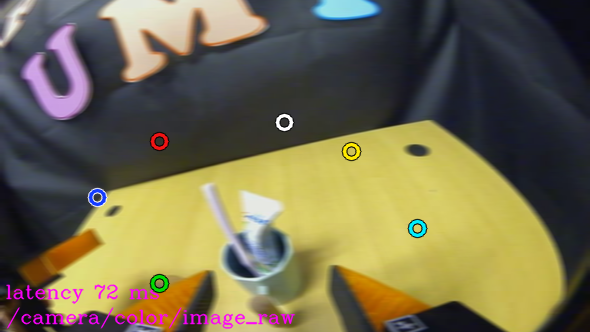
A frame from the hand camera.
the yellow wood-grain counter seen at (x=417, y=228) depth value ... 30.8 centimeters.
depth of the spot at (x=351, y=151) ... 56.4 centimeters.
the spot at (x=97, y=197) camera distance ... 52.6 centimeters.
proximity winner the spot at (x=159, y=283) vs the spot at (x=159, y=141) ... The spot at (x=159, y=283).
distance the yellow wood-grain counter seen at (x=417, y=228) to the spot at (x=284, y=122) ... 43.1 centimeters.
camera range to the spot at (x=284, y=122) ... 59.2 centimeters.
